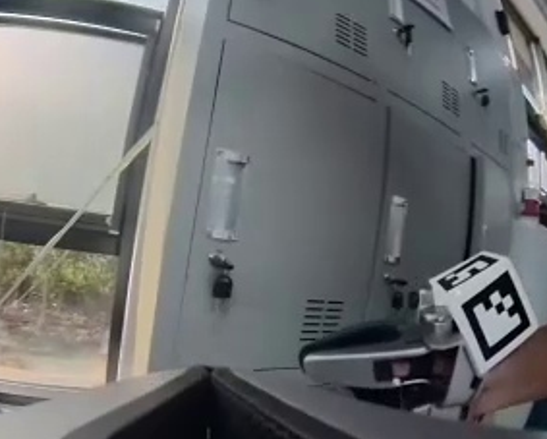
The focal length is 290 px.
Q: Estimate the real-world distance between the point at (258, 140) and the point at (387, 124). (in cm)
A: Around 24.6 centimeters.
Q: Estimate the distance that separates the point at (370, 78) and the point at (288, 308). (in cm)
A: About 38.2 centimeters.
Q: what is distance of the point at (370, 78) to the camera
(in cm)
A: It's roughly 46.2 centimeters from the lens.
